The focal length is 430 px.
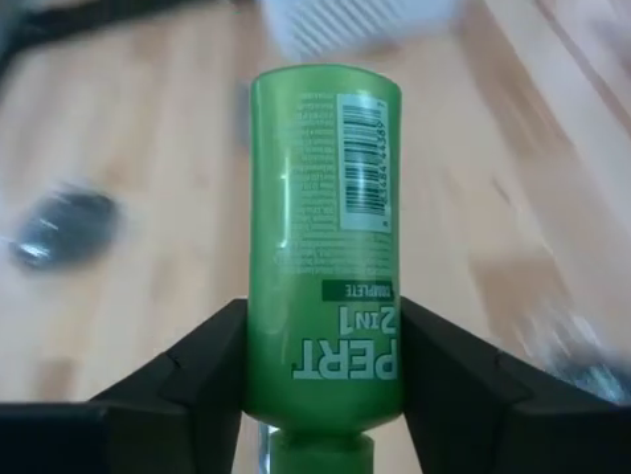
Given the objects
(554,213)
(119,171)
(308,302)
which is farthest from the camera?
(119,171)

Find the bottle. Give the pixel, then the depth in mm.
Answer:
(326, 250), 90 mm

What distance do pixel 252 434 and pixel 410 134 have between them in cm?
25.0

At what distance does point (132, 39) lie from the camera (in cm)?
53.7

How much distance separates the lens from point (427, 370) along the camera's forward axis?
82mm

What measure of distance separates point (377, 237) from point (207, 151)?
32.0 cm

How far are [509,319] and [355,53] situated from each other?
0.29 meters

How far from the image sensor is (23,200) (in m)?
0.39

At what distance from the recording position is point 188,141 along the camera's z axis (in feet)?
1.30

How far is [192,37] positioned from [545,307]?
0.47 m

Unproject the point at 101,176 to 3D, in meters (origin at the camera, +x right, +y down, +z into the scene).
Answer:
(-0.203, -0.057, 0.391)

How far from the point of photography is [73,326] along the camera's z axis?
0.980 feet

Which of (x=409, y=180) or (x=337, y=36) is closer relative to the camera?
(x=409, y=180)

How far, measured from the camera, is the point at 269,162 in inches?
3.78

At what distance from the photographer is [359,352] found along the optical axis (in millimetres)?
88

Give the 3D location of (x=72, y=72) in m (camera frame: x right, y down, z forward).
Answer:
(-0.309, -0.209, 0.519)

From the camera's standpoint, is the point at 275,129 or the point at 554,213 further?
the point at 554,213

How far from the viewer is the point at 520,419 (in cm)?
5.7
